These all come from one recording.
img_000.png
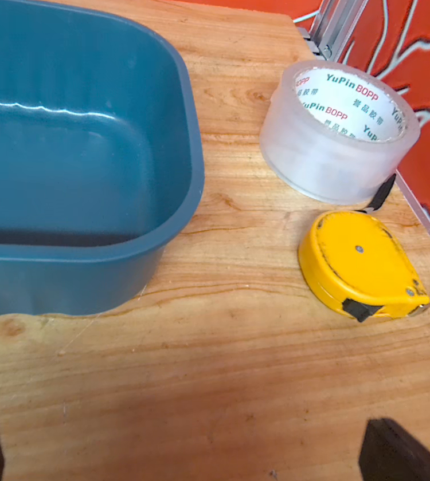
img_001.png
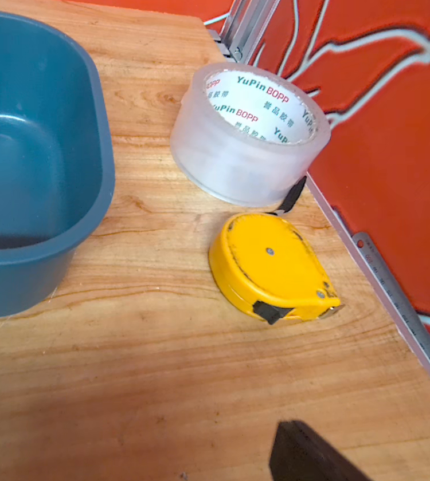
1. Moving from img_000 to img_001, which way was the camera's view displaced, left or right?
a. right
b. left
a
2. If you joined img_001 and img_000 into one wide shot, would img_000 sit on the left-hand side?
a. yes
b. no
a
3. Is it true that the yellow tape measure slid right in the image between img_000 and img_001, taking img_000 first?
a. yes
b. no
b
